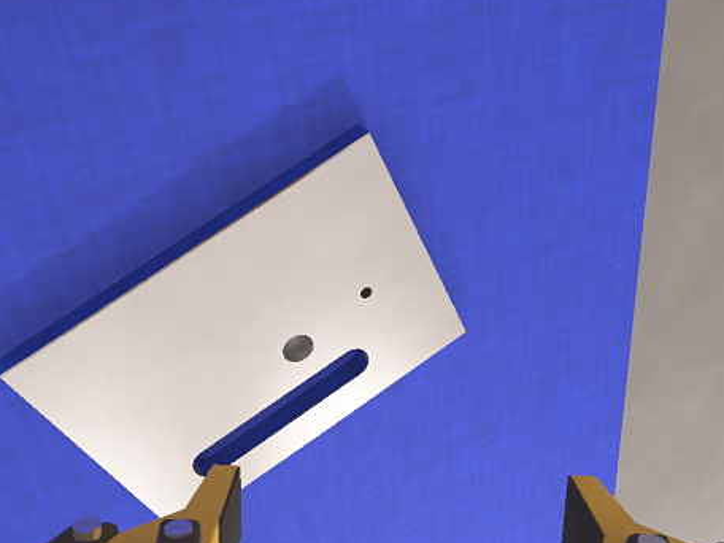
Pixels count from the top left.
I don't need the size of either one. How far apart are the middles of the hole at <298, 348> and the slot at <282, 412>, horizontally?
around 27 mm
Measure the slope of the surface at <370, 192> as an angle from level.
around 0°
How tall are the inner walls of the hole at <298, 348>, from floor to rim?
around 6 mm
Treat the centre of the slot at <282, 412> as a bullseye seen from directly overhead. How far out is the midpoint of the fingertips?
around 54 mm
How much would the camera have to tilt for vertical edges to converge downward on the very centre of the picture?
around 37°
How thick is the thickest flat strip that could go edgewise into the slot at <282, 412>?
around 13 mm
